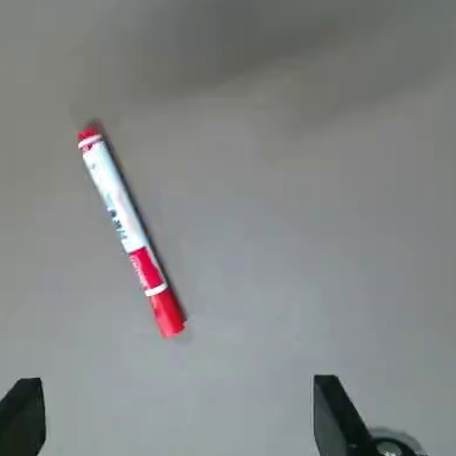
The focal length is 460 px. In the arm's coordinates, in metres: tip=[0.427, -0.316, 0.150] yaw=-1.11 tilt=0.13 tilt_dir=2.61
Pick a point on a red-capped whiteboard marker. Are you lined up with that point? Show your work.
Red-capped whiteboard marker: pixel (96, 154)
Going straight down, the gripper lands at: (220, 260)
Error right in the picture ~ -0.076 m
Error up in the picture ~ 0.069 m
Picture right, in the arm's axes = (cos(yaw), sin(yaw)) = (cos(-1.11), sin(-1.11)) = (0.445, -0.896)
Picture up, in the arm's axes = (-sin(yaw), cos(yaw)) = (0.896, 0.445)
Move = error right * picture right + error up * picture up = -0.076 * (0.445, -0.896) + 0.069 * (0.896, 0.445) = (0.028, 0.099) m
New position = tip + move = (0.427, -0.316) + (0.028, 0.099) = (0.455, -0.217) m
Length of the move = sqrt(0.028**2 + 0.099**2) = 0.103 m
Lined up (within 0.02 m)? 0.103 >= 0.02, so no
